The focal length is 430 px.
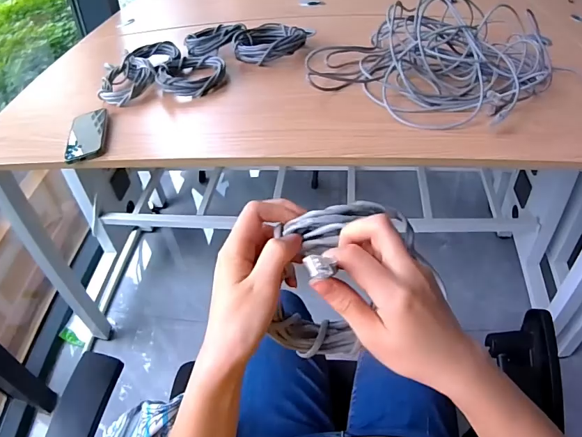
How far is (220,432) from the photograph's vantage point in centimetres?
29.1

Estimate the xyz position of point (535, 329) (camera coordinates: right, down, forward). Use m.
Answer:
(0.334, 0.156, 0.509)

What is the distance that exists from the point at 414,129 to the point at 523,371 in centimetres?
37.9

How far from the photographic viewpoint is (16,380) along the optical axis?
3.067 feet

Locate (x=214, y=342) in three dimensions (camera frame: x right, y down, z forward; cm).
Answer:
(-5.2, 8.4, 28.1)

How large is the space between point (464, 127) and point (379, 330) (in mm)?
448

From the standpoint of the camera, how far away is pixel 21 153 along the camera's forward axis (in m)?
0.644

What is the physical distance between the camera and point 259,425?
525 mm

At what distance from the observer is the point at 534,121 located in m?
0.603

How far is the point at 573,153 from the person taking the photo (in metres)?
0.544

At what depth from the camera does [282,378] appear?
587 mm

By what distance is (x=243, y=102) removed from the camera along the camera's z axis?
2.328 feet

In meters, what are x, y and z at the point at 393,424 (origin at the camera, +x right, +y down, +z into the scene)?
(0.137, 0.276, 0.516)

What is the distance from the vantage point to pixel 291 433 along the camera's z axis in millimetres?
511
